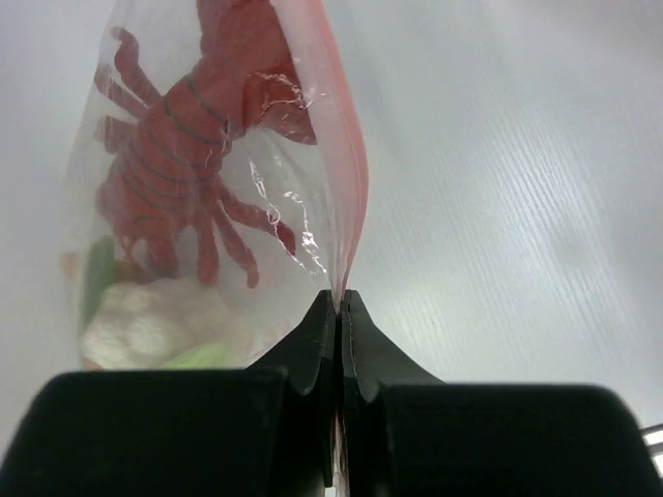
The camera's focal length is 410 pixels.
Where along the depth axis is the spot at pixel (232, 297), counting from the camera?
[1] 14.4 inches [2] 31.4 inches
1
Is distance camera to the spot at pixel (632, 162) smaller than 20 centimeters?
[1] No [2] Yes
1
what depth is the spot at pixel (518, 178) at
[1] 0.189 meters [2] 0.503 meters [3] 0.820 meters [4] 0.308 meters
4
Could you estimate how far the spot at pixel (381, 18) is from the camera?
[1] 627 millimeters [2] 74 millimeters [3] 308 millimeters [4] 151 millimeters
3
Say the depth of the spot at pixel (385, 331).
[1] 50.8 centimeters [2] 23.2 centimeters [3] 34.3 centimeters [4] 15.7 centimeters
3
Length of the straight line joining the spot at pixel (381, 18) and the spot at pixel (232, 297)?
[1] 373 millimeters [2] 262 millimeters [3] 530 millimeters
2
